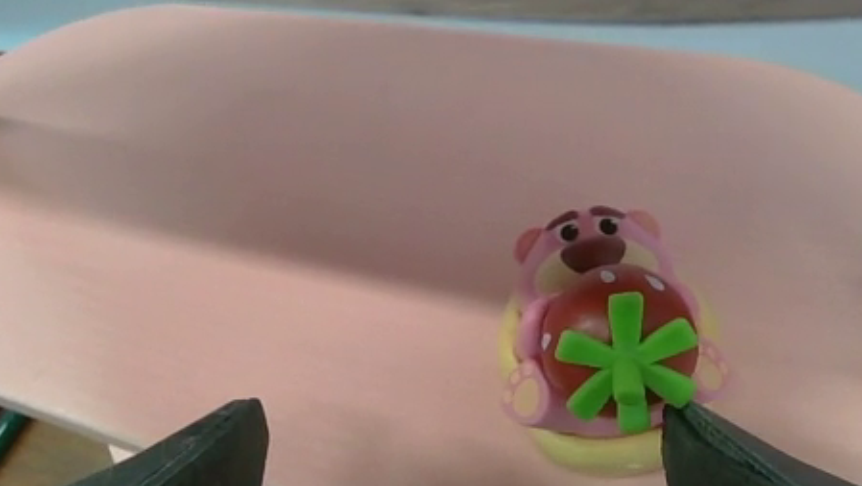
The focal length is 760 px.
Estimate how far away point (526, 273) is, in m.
0.178
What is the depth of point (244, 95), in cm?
27.8
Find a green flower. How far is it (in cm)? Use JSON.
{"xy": [628, 364], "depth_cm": 13.9}
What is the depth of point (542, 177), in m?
0.232
